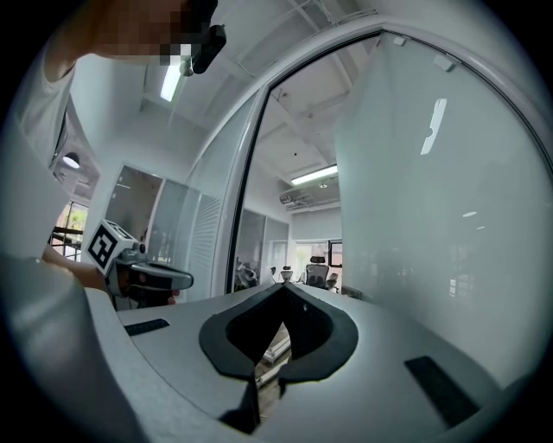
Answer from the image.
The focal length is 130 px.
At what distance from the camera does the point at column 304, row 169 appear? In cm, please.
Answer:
about 364.7 cm
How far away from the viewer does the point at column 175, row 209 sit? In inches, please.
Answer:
about 84.7 in
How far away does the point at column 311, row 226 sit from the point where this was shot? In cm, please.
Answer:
about 448.8 cm
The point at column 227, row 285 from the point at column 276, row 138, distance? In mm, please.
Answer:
about 3172 mm
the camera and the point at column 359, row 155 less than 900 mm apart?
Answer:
yes
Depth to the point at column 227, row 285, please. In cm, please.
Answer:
about 40.2 cm
